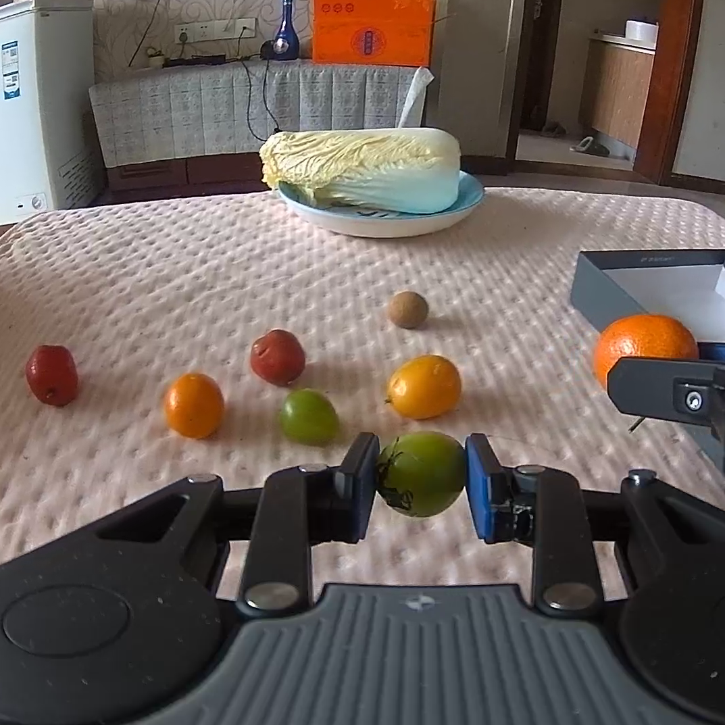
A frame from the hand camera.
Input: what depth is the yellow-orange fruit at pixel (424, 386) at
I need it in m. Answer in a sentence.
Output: The estimated depth of the yellow-orange fruit at pixel (424, 386) from the camera is 0.248 metres.
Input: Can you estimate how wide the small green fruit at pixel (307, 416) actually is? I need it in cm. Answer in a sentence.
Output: Width-wise, the small green fruit at pixel (307, 416) comes in at 2.9 centimetres.
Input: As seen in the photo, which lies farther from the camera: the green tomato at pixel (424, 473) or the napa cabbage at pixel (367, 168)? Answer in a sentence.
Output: Comparing how far the green tomato at pixel (424, 473) and the napa cabbage at pixel (367, 168) are from the camera, the farther is the napa cabbage.
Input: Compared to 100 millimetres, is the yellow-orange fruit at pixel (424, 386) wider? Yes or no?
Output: No
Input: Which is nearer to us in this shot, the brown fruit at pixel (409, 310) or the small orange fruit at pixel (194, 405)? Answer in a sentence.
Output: Of the brown fruit at pixel (409, 310) and the small orange fruit at pixel (194, 405), the shallower in depth is the small orange fruit.
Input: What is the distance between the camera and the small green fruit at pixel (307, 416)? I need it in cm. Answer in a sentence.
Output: The distance from the camera to the small green fruit at pixel (307, 416) is 23.0 centimetres.
